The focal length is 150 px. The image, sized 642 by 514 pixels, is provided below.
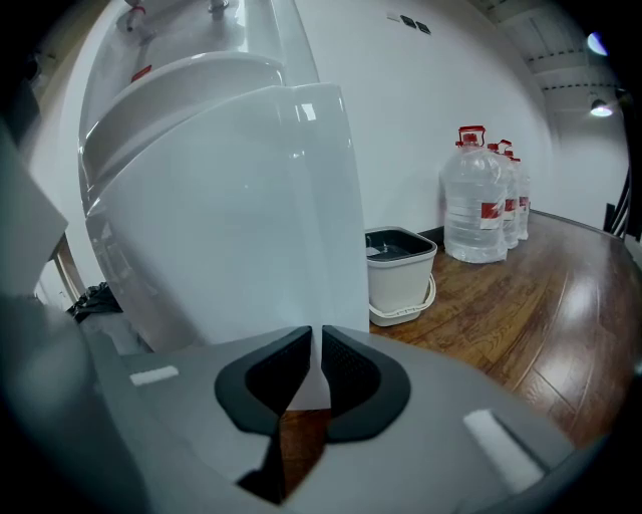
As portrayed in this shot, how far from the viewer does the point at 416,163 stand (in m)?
0.51

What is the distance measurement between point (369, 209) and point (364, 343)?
1.772ft

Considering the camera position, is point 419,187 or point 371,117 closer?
point 371,117

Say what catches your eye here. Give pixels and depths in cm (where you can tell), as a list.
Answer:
- urinal (251, 201)
- white bucket (398, 271): 27.0 cm

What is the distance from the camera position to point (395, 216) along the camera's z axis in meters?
0.57

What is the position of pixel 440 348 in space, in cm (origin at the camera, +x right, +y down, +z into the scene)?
(25.6, 20.3, 23.9)

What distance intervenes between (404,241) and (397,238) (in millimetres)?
37

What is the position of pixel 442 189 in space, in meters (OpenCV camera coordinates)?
(0.573, -0.300, 0.565)

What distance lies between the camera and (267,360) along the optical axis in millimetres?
61

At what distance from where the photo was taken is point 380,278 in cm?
28.1

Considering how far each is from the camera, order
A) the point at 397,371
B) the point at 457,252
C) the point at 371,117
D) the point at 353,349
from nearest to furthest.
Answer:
the point at 397,371
the point at 353,349
the point at 371,117
the point at 457,252

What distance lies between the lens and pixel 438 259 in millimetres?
556

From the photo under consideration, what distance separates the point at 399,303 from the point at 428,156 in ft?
2.12

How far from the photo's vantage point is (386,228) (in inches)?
18.66

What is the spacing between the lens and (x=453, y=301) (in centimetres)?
34.0

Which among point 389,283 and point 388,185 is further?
point 388,185

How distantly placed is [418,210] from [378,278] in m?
0.50

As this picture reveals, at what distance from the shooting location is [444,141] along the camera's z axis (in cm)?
49.2
